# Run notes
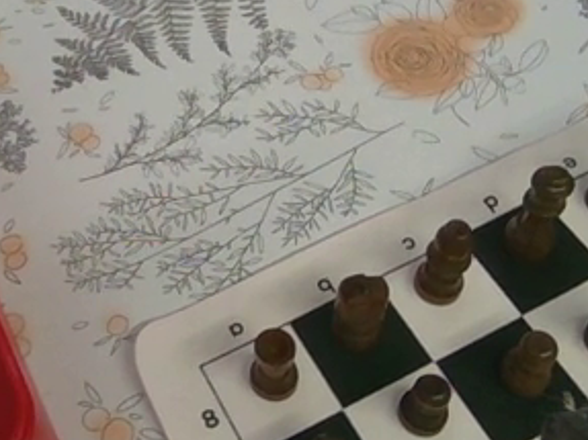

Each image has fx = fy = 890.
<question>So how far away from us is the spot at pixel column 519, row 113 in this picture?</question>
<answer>39.4cm</answer>
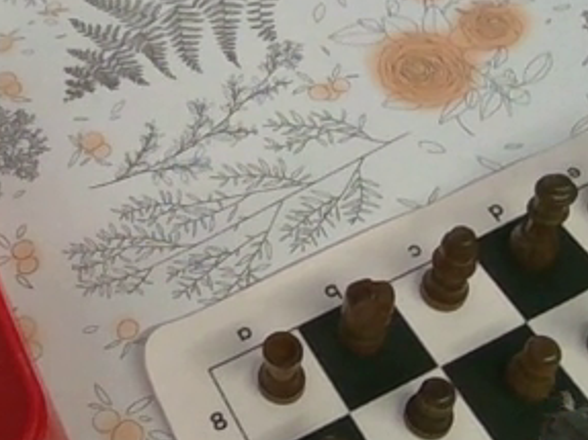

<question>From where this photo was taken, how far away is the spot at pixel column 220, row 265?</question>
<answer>35.9cm</answer>
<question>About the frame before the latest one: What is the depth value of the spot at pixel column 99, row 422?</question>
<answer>31.8cm</answer>
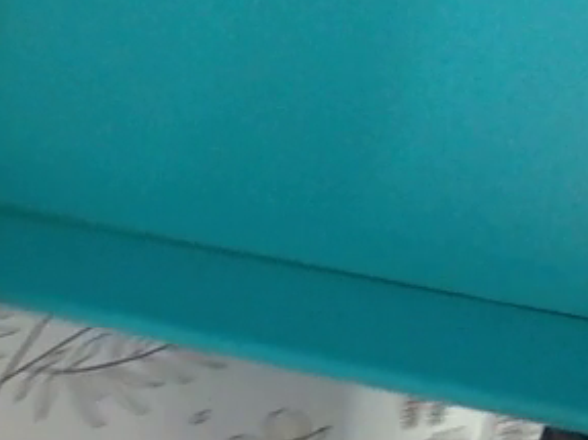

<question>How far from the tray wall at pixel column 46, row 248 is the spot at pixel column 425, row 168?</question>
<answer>5.7cm</answer>
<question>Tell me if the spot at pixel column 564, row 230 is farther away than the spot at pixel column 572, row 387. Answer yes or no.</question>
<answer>Yes</answer>
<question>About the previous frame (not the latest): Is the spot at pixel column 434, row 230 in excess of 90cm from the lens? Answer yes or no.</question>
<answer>No</answer>
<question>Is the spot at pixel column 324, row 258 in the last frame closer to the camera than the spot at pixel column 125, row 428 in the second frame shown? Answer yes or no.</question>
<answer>Yes</answer>
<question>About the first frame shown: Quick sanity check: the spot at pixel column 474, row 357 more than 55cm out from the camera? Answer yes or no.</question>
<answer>No</answer>
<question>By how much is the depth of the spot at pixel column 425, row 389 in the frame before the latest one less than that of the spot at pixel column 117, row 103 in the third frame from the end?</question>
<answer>7.1cm</answer>
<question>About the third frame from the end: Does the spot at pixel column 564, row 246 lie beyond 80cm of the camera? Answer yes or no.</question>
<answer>No</answer>
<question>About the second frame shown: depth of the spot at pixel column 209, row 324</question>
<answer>34.4cm</answer>
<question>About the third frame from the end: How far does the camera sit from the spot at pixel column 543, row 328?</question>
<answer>34.4cm</answer>
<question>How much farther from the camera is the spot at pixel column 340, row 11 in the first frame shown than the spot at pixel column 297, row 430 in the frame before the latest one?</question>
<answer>9.6cm</answer>
